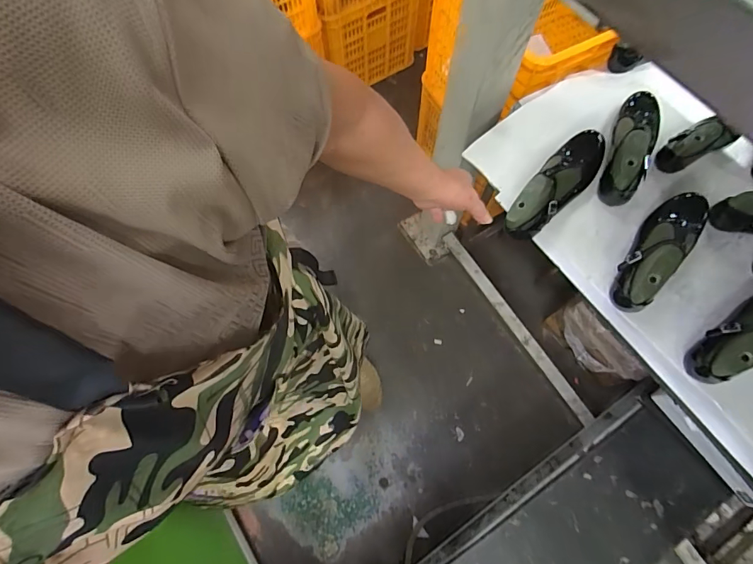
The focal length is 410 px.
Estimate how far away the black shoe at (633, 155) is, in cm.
76.2
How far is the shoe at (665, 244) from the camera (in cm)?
69.9
